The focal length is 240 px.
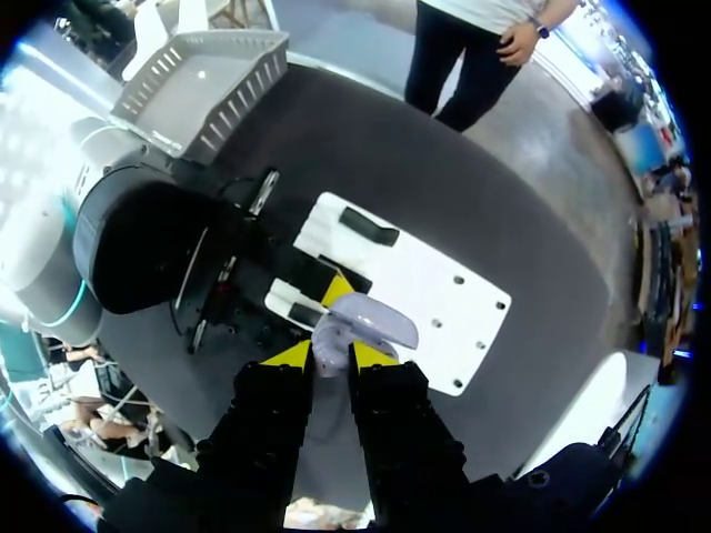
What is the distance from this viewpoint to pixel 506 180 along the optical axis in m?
0.270

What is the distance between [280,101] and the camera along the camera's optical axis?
282mm

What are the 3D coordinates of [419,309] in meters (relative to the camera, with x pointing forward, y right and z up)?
(0.265, 0.092, -0.059)

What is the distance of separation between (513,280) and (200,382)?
48.4cm

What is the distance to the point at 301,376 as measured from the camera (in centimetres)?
8.0

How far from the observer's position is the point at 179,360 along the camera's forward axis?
0.914 feet

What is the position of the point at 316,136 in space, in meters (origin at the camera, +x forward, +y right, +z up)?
(0.279, -0.034, 0.163)

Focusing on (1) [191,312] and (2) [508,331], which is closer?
(1) [191,312]

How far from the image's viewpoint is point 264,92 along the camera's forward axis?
281mm

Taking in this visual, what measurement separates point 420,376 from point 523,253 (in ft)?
0.993

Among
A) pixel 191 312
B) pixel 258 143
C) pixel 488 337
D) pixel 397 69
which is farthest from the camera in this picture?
pixel 397 69

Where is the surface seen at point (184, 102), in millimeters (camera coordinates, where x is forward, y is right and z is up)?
(289, -290, 290)

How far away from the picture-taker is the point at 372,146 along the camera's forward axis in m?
0.277

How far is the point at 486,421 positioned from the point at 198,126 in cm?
58.7

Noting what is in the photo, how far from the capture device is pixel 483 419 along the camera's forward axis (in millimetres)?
259

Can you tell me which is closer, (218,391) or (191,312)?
(191,312)

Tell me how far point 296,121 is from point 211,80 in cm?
22.7

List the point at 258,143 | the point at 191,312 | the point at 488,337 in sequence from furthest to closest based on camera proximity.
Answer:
the point at 258,143 → the point at 488,337 → the point at 191,312

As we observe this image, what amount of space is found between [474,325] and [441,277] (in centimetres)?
8.3

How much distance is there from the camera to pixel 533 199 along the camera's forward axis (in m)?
0.267

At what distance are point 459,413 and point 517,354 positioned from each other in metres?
0.124

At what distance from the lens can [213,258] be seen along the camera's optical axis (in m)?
0.120

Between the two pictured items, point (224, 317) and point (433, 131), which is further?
point (433, 131)
